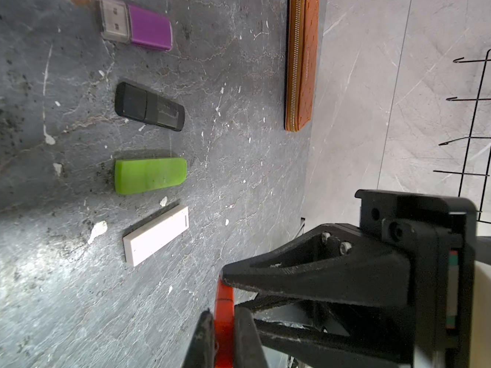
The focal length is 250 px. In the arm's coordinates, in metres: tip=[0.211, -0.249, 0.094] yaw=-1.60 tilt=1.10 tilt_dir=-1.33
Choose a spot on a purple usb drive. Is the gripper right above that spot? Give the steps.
Purple usb drive: pixel (133, 25)
Where the gripper would land: (87, 271)
Gap right in the picture ≈ 0.033 m
Gap up in the picture ≈ 0.118 m
Picture right, in the arm's axes = (cos(yaw), sin(yaw)) = (cos(-1.60), sin(-1.60)) = (-0.029, -1.000)
Picture up, in the arm's axes = (-sin(yaw), cos(yaw)) = (1.000, -0.029)
Move = gap right × picture right + gap up × picture up = 0.033 × (-0.029, -1.000) + 0.118 × (1.000, -0.029) = (0.117, -0.036) m
Goal = tip + move = (0.211, -0.249) + (0.117, -0.036) = (0.328, -0.285) m
Distance to move = √(0.117² + (-0.036)²) = 0.122 m
Lined up (within 0.02 m)? 0.122 ≥ 0.02, so no
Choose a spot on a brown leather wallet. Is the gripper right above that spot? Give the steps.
Brown leather wallet: pixel (303, 20)
Where the gripper would land: (87, 271)
Gap right in the picture ≈ 0.325 m
Gap up in the picture ≈ 0.205 m
Picture right, in the arm's axes = (cos(yaw), sin(yaw)) = (cos(-1.60), sin(-1.60)) = (-0.029, -1.000)
Picture up, in the arm's axes = (-sin(yaw), cos(yaw)) = (1.000, -0.029)
Move = gap right × picture right + gap up × picture up = 0.325 × (-0.029, -1.000) + 0.205 × (1.000, -0.029) = (0.196, -0.331) m
Goal = tip + move = (0.211, -0.249) + (0.196, -0.331) = (0.407, -0.580) m
Distance to move = √(0.196² + (-0.331)²) = 0.385 m
Lined up (within 0.02 m)? 0.385 ≥ 0.02, so no
